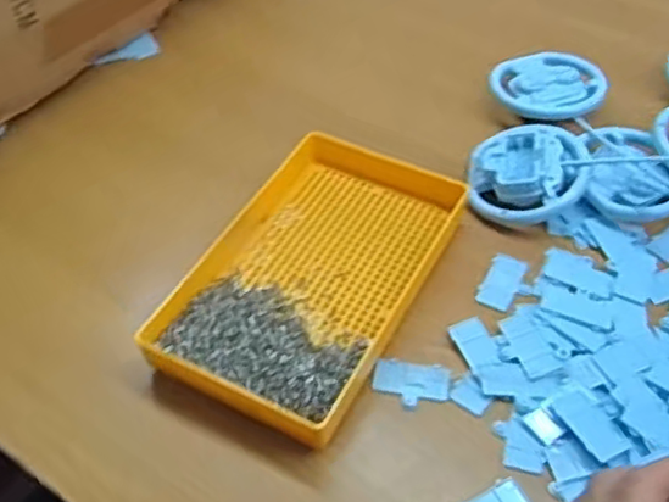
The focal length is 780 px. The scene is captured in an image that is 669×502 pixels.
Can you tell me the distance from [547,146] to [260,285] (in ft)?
0.878

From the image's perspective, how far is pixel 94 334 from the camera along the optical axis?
0.589 metres

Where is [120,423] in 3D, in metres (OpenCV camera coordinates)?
(-0.145, 0.117, 0.533)

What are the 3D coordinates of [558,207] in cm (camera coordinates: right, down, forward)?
(18.8, -3.6, 65.2)

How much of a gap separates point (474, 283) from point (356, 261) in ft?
0.307

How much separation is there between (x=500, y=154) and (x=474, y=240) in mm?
83

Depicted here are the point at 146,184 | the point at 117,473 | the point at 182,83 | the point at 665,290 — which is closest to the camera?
the point at 117,473

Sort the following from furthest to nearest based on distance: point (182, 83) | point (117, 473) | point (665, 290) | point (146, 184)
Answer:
1. point (182, 83)
2. point (146, 184)
3. point (665, 290)
4. point (117, 473)

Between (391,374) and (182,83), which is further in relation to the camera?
(182,83)

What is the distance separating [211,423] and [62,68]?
39.5 cm

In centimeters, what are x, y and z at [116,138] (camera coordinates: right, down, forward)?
(-20.6, -10.6, 74.3)

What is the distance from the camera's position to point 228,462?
1.666 feet

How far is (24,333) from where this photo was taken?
0.580 meters

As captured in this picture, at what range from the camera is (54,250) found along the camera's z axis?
645 mm

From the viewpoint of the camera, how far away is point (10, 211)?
671 mm

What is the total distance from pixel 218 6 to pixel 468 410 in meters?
0.562

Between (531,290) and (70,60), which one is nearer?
(531,290)

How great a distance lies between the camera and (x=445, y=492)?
50.2 centimetres

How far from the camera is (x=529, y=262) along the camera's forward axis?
0.620m

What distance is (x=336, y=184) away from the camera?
0.668 meters

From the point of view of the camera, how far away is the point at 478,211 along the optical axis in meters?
0.650

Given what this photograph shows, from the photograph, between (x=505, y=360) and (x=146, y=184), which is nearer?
(x=505, y=360)

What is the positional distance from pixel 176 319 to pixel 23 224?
192 millimetres
